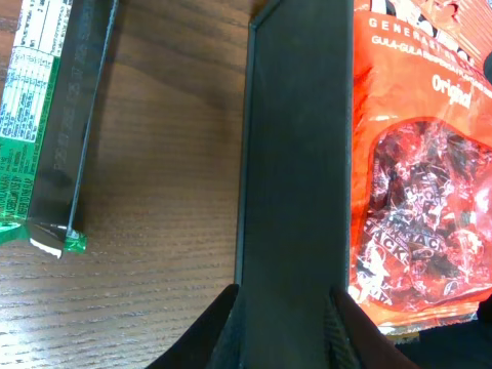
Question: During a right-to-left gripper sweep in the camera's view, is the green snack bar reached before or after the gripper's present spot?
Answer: after

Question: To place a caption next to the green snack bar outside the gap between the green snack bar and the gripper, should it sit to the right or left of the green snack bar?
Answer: left

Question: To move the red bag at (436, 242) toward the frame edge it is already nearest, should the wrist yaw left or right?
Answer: left

